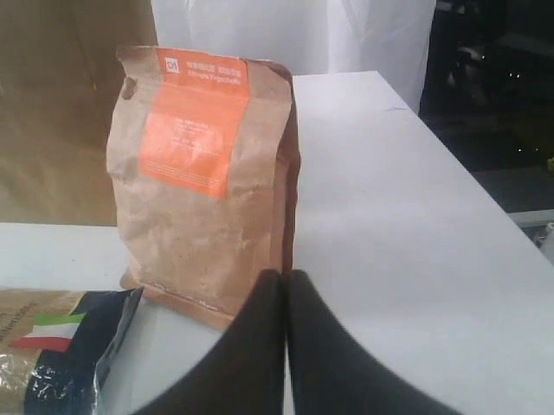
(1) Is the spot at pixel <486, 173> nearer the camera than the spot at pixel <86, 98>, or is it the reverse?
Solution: The spot at pixel <86, 98>
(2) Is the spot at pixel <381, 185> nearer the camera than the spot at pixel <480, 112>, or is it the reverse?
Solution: The spot at pixel <381, 185>
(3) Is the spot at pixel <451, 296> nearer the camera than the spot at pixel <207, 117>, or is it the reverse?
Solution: The spot at pixel <207, 117>
